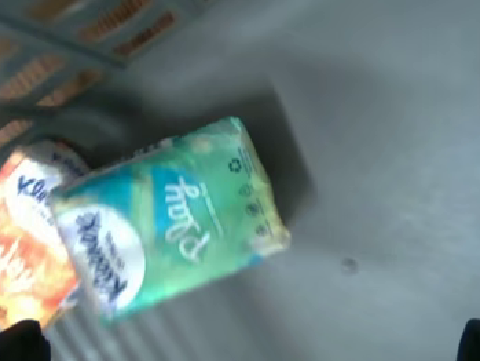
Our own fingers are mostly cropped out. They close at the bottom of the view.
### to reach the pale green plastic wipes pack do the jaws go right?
no

